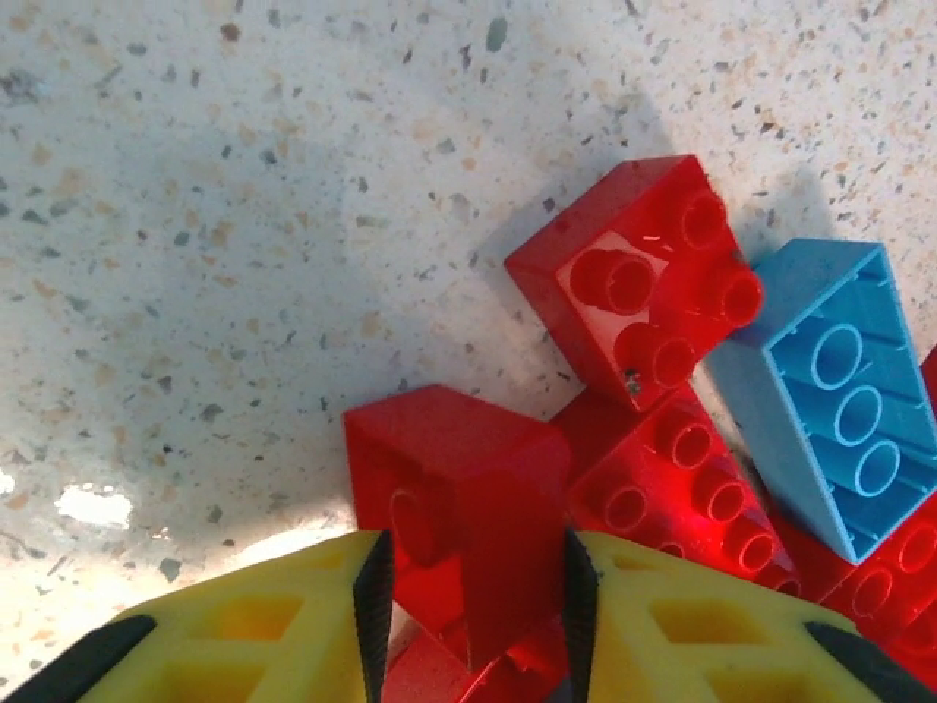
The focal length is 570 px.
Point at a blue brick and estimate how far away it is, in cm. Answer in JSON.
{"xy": [822, 387], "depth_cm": 10.8}
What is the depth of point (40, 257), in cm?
7.9
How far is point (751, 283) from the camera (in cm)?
9.8
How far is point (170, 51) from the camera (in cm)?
7.9
